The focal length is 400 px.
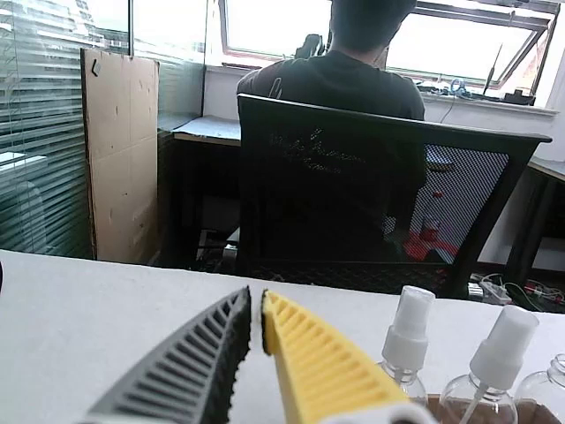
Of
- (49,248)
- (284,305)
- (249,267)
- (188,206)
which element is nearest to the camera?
(284,305)

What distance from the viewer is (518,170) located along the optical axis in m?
0.64

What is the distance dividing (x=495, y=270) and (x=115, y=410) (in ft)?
8.44

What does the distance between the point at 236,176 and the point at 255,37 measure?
0.79 m

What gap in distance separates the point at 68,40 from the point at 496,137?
892mm

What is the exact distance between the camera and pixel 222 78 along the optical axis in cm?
203.3

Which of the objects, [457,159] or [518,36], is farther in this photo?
[518,36]

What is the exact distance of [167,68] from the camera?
4.930 feet

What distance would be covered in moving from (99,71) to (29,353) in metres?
0.82

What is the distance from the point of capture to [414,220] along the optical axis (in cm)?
71.4

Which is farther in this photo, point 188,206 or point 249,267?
point 188,206

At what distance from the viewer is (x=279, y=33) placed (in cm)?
216.8

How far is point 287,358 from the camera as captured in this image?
0.319 feet

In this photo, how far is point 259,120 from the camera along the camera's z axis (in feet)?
2.04

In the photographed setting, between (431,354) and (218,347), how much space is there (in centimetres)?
36.6

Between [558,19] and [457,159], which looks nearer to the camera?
[457,159]

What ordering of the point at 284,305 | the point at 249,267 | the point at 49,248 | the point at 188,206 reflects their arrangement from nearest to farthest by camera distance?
1. the point at 284,305
2. the point at 249,267
3. the point at 49,248
4. the point at 188,206

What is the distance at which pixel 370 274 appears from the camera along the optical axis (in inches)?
29.82

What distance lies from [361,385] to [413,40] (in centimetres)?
242.9

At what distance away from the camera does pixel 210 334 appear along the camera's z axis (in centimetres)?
9.9

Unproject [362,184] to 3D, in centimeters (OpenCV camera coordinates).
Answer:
(13.3, -4.9, 66.5)

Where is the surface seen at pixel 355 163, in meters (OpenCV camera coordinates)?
(0.118, -0.081, 0.644)

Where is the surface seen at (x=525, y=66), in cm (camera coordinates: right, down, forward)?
(132.2, -79.9, 217.1)
